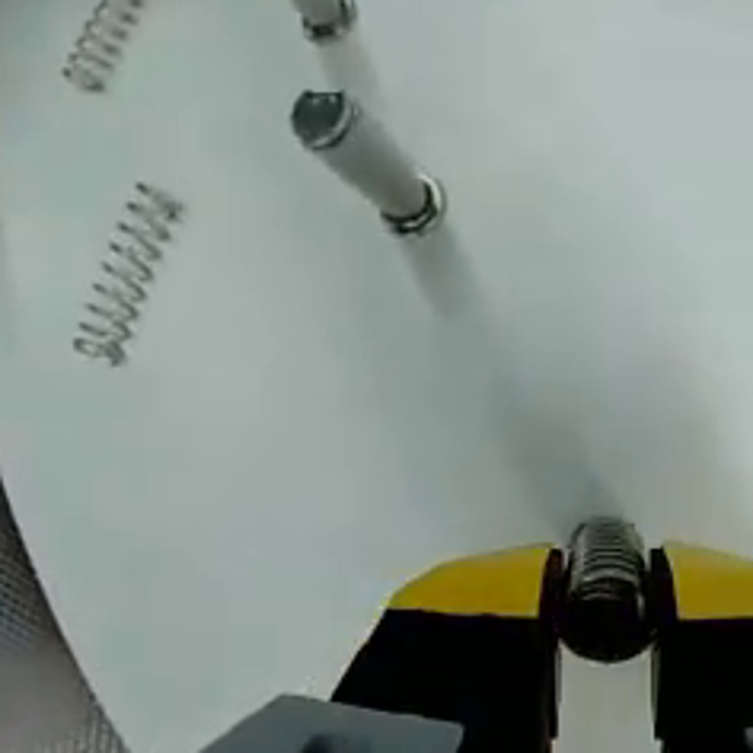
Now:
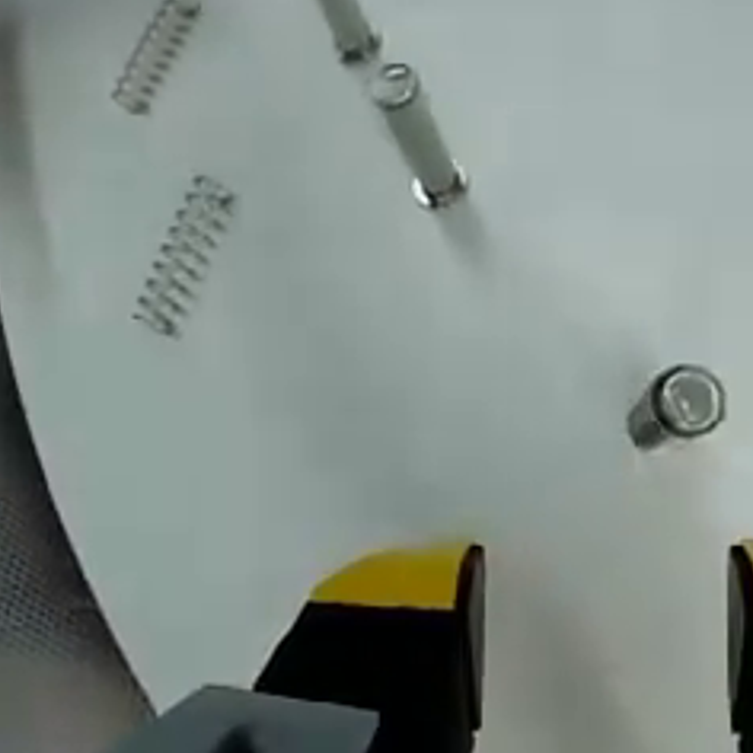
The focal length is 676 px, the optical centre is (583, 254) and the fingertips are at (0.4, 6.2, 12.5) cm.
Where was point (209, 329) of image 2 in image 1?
[153, 360]
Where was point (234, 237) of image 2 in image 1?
[181, 251]
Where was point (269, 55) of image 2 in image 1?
[232, 22]
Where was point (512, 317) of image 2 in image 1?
[479, 344]
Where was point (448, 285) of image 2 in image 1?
[412, 311]
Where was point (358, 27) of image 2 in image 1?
out of view
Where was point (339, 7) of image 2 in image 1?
out of view
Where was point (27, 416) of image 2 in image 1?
out of view
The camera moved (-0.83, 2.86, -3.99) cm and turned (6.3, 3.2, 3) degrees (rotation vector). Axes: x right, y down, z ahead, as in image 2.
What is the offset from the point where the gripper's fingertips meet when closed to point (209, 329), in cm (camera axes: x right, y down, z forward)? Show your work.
Match in image 1: (153, 360)
Lens distortion: too large to triangulate
Estimated depth ~ 18.8 cm
Right of the camera ~ -11.7 cm
Down from the camera ~ 2.4 cm
Offset = (right, down, depth) - fingertips = (-11.7, 2.4, 18.8) - (0.4, 6.2, 12.5) = (-12.1, -3.8, 6.3) cm
Between the fingers? no
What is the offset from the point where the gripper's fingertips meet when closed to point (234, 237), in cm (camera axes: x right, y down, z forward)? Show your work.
Match in image 1: (181, 251)
Lens distortion: noticeable, but triangulation still works here
With the camera's turn undone = (181, 251) rotated by (-6.3, -3.2, -3) degrees = (127, 350)
Disparity in y = 350 - 237 = 113 px
Pixels from centre = 350 - 254 = 96 px
Depth = (focal length * move down - pixels from centre * move ahead) / disparity = (676 * 2.86 - 96 * (-3.99)) / 113 = (1933.36 - (-383.04)) / 113 = 2316.4 / 113 = 20.5 cm
Right of the camera ~ -11.7 cm
Down from the camera ~ -0.6 cm
Offset = (right, down, depth) - fingertips = (-11.7, -0.6, 20.5) - (0.4, 6.2, 12.5) = (-12.1, -6.8, 8.0) cm
Between the fingers? no
